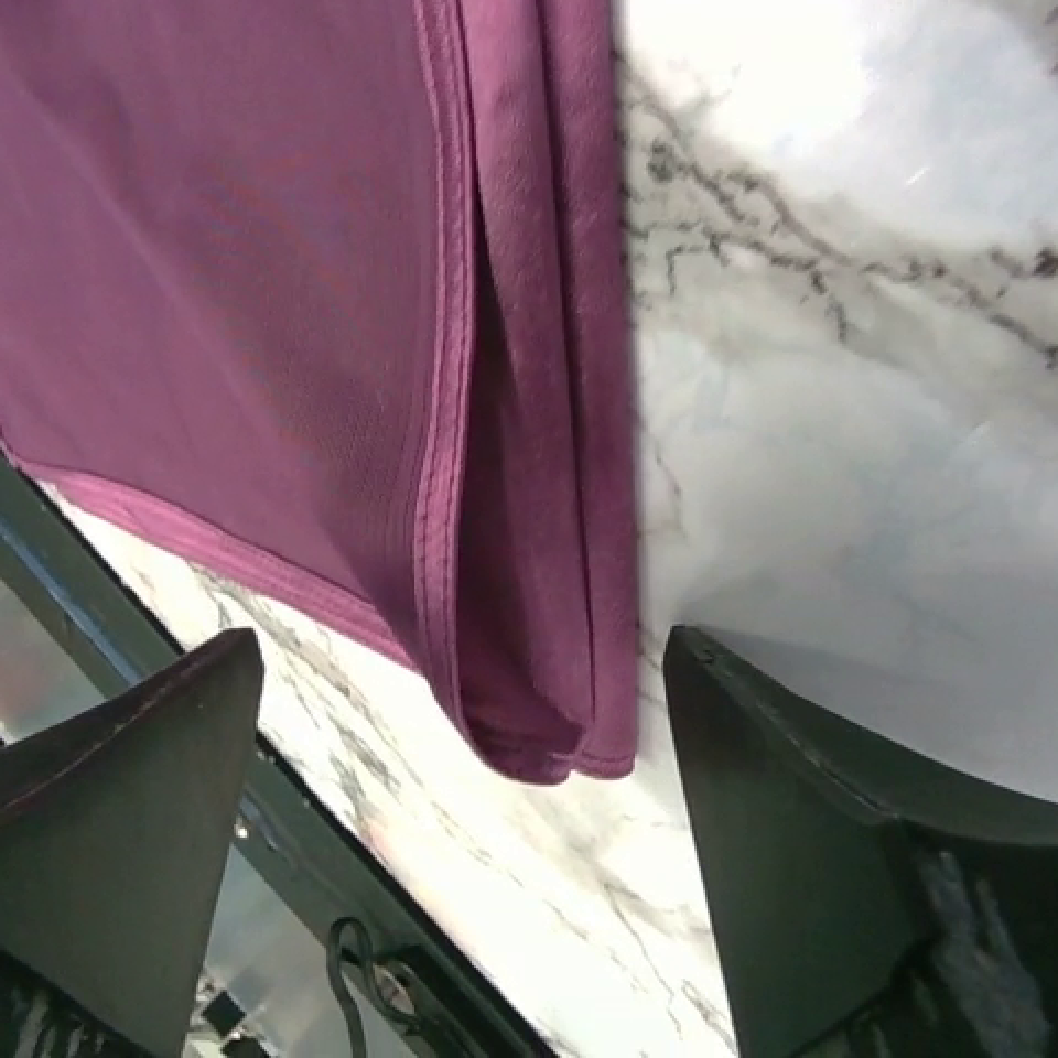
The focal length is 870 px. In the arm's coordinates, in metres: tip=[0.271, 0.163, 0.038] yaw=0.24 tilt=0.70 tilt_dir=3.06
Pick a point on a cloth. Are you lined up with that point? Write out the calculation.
Cloth: pixel (276, 258)
Where the gripper would land if it went straight down: (479, 631)
Gap right in the image ≈ -0.053 m
Gap up in the image ≈ 0.052 m
Image right, in the arm's axes = (cos(yaw), sin(yaw)) = (cos(0.24), sin(0.24)) = (0.971, 0.238)
Image up, in the arm's axes = (-sin(yaw), cos(yaw)) = (-0.238, 0.971)
Move = gap right × image right + gap up × image up = -0.053 × (0.971, 0.238) + 0.052 × (-0.238, 0.971) = (-0.064, 0.038) m
Goal = tip + move = (0.271, 0.163) + (-0.064, 0.038) = (0.207, 0.201) m
Distance to move = √((-0.064)² + 0.038²) = 0.074 m
Lined up (within 0.02 m)? 0.074 ≥ 0.02, so no
